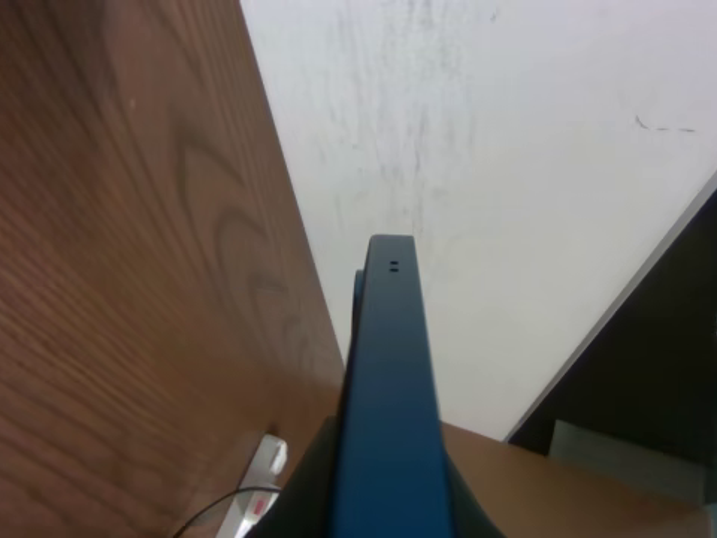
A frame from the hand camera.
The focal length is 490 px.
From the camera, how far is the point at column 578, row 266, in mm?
It's 459 millimetres away.
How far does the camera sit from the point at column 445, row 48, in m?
Roughly 0.324 metres from the viewpoint.
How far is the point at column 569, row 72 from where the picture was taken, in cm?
30.4 centimetres, roughly.
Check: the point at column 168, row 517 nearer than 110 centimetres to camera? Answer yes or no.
yes
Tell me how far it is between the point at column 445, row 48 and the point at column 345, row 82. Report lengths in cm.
They're about 9.0 centimetres apart.
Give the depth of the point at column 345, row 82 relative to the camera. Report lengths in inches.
Approximately 15.1 inches.
